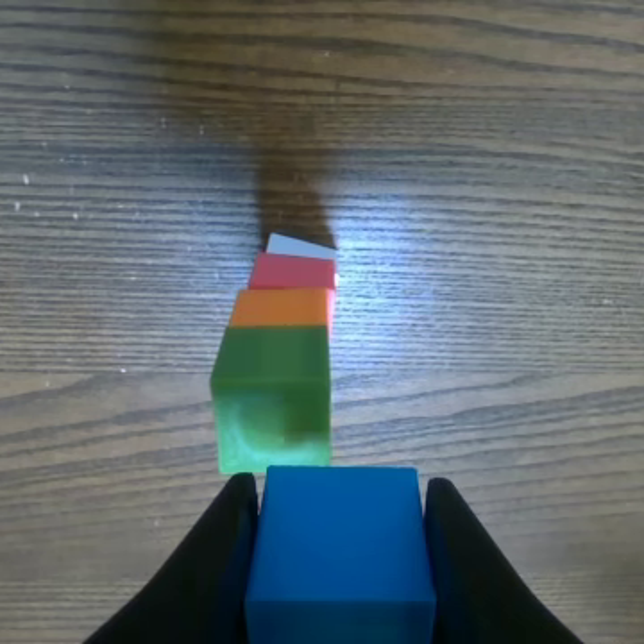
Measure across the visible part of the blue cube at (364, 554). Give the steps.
Actual span: about 2.5 cm
Opposite edges: (254, 554), (426, 554)
Span in the image = 426 - 254 = 172 px
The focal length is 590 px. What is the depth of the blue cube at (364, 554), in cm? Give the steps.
Distance = focal length * actual span / span in the image = 590 * 2.5 / 172 = 8.6 cm
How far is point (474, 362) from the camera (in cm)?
24.4
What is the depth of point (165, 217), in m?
0.214
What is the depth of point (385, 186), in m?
0.212
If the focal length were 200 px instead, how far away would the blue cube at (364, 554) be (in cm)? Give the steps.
Distance = focal length * actual span / span in the image = 200 * 2.5 / 172 = 2.9 cm
